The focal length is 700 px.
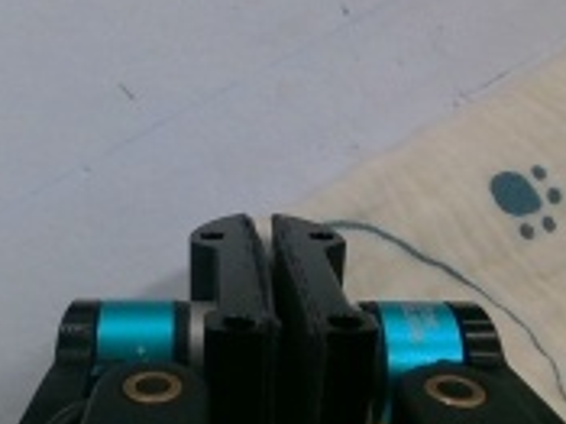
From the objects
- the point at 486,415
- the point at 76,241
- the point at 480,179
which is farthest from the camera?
the point at 480,179

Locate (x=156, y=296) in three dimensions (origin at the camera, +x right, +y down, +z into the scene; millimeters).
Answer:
(-24, 16, 128)

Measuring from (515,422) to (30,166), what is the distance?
0.349 ft

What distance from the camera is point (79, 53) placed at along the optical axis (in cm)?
16.2

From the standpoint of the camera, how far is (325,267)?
0.305ft

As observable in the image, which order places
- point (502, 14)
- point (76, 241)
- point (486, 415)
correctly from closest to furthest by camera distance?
point (486, 415) → point (76, 241) → point (502, 14)

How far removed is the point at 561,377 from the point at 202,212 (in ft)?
0.246

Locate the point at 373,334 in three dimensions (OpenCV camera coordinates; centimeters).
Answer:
(1.0, 1.4, 8.0)

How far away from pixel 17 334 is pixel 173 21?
0.299 feet

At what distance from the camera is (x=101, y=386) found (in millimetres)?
69

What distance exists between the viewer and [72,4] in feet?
0.559

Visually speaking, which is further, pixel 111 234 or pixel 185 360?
pixel 111 234

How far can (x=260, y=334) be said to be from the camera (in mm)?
79

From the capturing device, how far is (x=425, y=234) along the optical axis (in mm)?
141

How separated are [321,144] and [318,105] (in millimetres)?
12

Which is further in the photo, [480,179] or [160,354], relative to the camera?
[480,179]

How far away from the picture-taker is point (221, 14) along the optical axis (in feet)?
0.588

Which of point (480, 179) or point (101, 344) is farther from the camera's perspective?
point (480, 179)

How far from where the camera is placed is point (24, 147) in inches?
5.59

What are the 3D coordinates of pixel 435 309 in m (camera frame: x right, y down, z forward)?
(0.018, 0.012, 0.088)

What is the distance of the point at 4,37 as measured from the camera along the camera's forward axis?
15.9 centimetres

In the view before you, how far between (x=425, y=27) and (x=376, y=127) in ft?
0.136

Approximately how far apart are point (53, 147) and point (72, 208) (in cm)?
1.7
